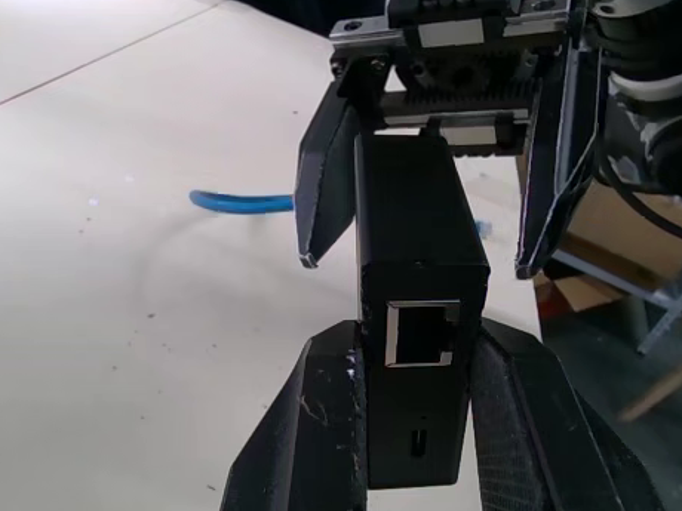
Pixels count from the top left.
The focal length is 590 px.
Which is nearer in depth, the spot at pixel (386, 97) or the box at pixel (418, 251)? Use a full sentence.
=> In the comparison between the spot at pixel (386, 97) and the box at pixel (418, 251), the closer to the camera is the box at pixel (418, 251).
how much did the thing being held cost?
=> can't tell its price from the photo.
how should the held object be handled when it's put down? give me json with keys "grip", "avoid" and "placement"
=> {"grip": "keep a steady, gentle hold on its flat sides", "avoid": "pressing on or poking into the port opening", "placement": "lower it slowly onto a clear, flat spot before letting go"}
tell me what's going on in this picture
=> a black gripper is holding a small black box with a metal-lined port over a pale surface, with another gripper, a blue cable-like thing and some cardboard in the background.
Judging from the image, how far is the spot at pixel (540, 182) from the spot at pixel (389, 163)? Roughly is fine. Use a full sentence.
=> The distance separating the spot at pixel (540, 182) and the spot at pixel (389, 163) is roughly 0.03 m.
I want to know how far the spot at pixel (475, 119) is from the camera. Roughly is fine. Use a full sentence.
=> From where the picture was taken, the spot at pixel (475, 119) is about 0.17 m away.
